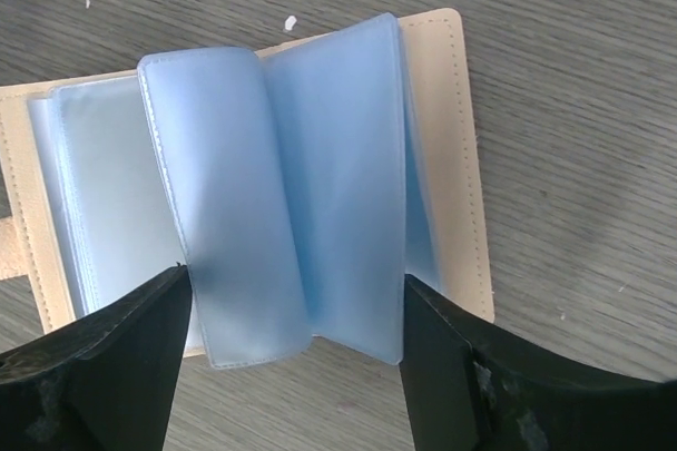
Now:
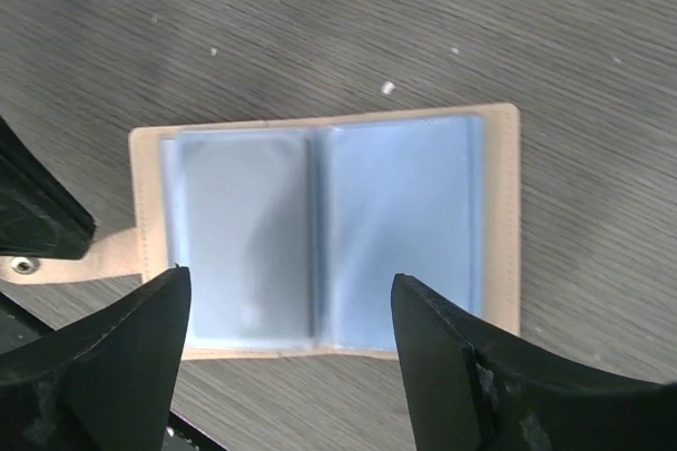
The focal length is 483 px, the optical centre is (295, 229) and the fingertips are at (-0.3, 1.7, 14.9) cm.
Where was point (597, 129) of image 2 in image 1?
[537, 45]
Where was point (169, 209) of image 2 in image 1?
[53, 189]
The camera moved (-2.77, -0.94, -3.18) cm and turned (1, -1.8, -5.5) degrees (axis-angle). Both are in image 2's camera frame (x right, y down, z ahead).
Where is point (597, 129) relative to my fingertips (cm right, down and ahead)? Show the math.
In image 1: (537, 45)
Lens distortion: small
With the camera's turn undone = (537, 45) rotated by (-1, 1.8, 5.5) degrees = (571, 77)
Shift in y = 77 - 129 = -52 px
Pixels from centre = 77 - 229 = -152 px
Depth = (focal length * move down - pixels from centre * move ahead) / shift = (483 * (-0.94) - (-152) * (-3.18)) / (-52) = (-454.02 - 483.36) / (-52) = -937.38 / (-52) = 18.0 cm
Right of the camera = (x - centre x) * depth / focal length = (597 - 295) * 18.0 / 483 = 11.3 cm
Down from the camera = (y - centre y) * depth / focal length = (129 - 229) * 18.0 / 483 = -3.7 cm
From the fingertips = (right, down, depth) - fingertips = (11.3, -3.7, 18.0) - (-0.3, 1.7, 14.9) = (11.6, -5.4, 3.1) cm
Is that point where the fingertips would close? no
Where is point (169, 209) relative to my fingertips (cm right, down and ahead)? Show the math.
In image 1: (53, 189)
Lens distortion: small
With the camera's turn undone = (53, 189) rotated by (-1, 1.8, 5.5) degrees = (76, 176)
Shift in x = 76 - 169 = -93 px
Pixels from centre = 76 - 295 = -219 px
Depth = (focal length * move right - pixels from centre * move ahead) / shift = (483 * (-2.77) - (-219) * (-3.18)) / (-93) = (-1337.91 - 696.42) / (-93) = -2034.33 / (-93) = 21.9 cm
Right of the camera = (x - centre x) * depth / focal length = (169 - 295) * 21.9 / 483 = -5.7 cm
Down from the camera = (y - centre y) * depth / focal length = (209 - 229) * 21.9 / 483 = -0.9 cm
From the fingertips = (right, down, depth) - fingertips = (-5.7, -0.9, 21.9) - (-0.3, 1.7, 14.9) = (-5.4, -2.6, 7.0) cm
Is that point where the fingertips would close? no
